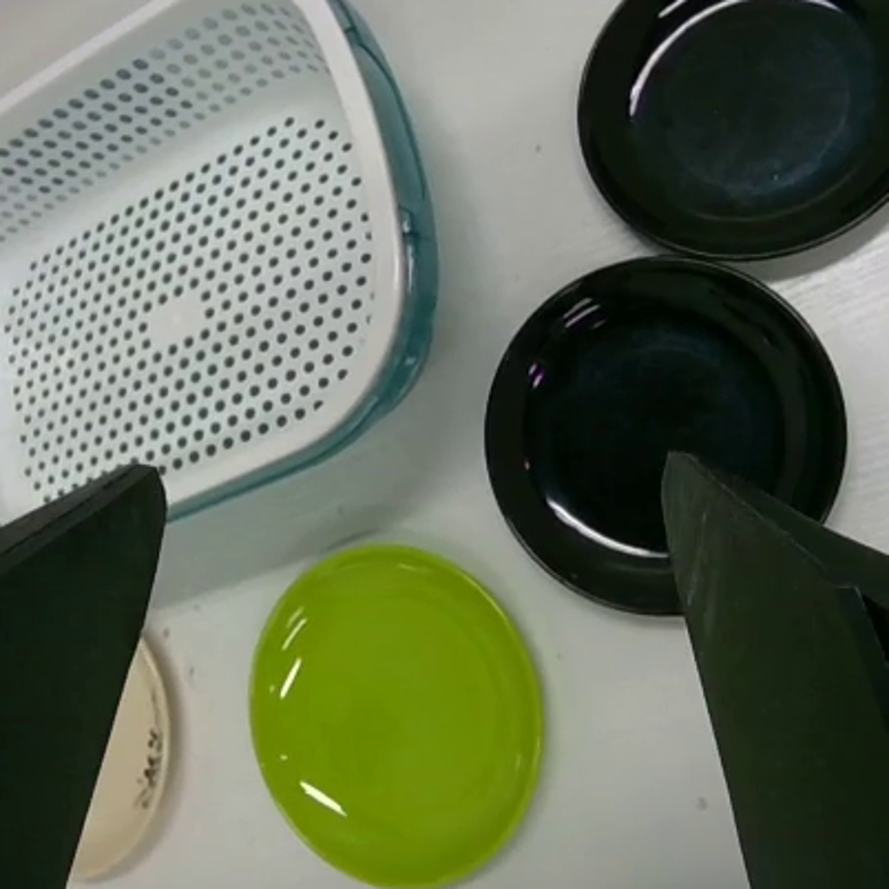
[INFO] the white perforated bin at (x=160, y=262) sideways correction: left: 15.8 centimetres
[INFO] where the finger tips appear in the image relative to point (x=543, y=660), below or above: above
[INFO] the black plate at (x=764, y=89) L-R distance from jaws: right: 14.6 centimetres
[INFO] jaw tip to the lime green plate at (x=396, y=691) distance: 28.9 centimetres
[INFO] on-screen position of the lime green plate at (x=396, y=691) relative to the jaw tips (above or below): below
